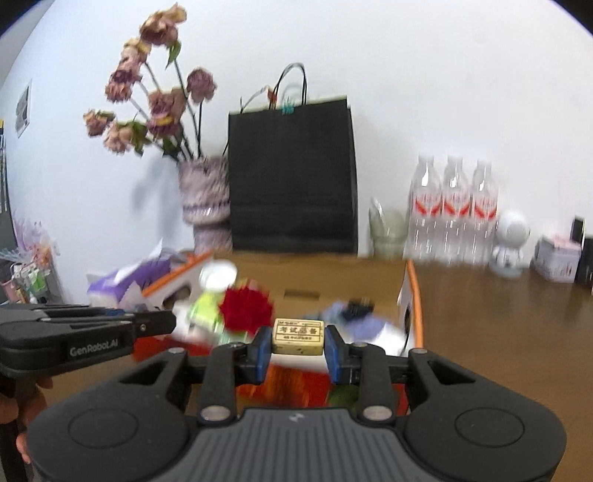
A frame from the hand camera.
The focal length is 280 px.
the point at (x=527, y=285) distance to camera: 41 centimetres
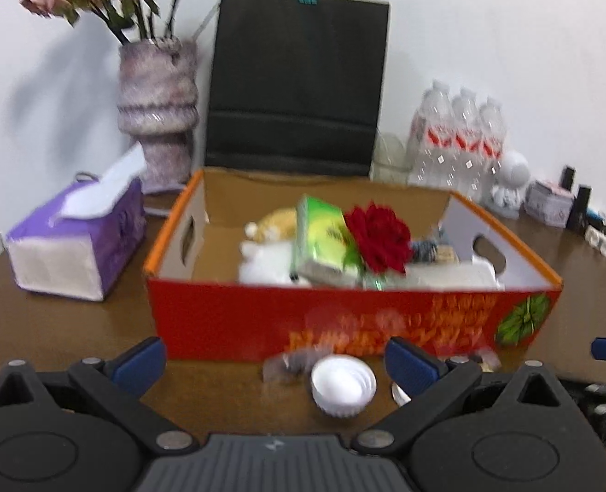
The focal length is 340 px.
the point at (x=381, y=246) distance to camera: 24 centimetres
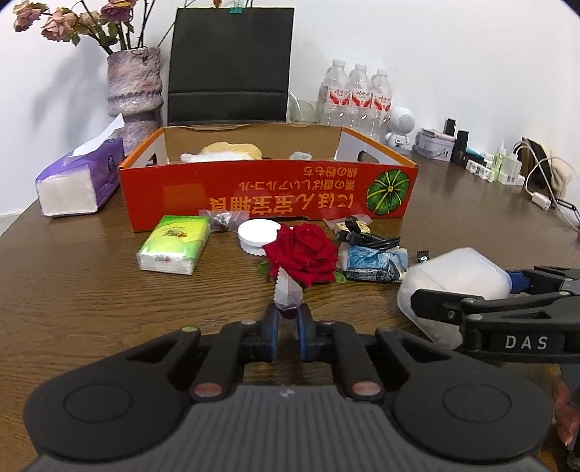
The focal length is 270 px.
the point at (x=328, y=133) distance to camera: 47 centimetres
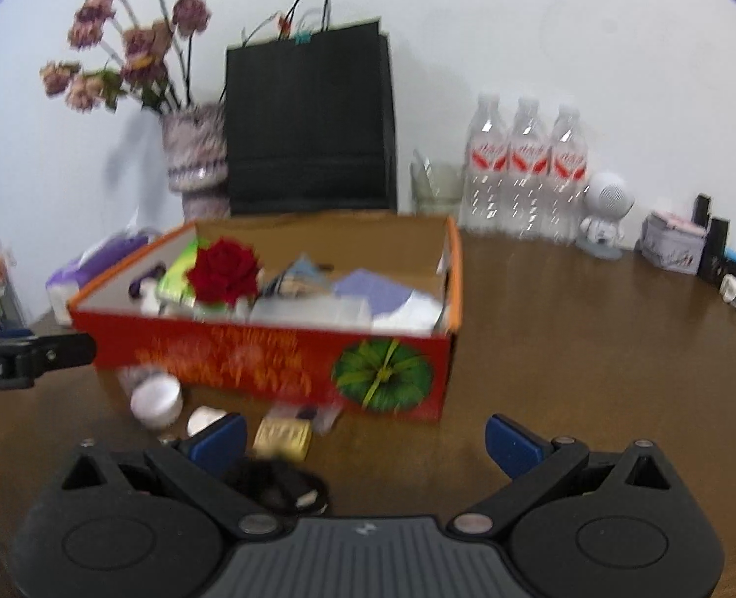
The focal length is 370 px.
the point at (x=281, y=407) distance to camera: 24 centimetres
